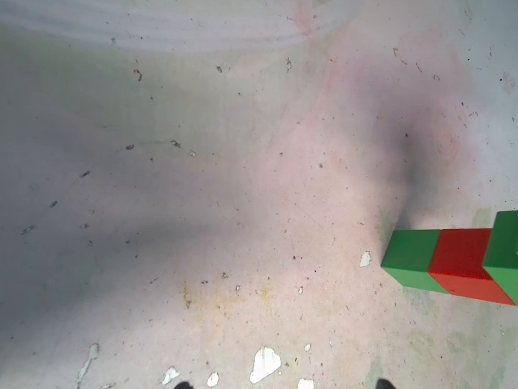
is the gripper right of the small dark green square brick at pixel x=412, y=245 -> No
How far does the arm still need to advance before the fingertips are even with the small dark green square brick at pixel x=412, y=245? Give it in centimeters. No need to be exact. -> 11 cm
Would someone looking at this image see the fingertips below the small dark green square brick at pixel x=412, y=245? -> Yes
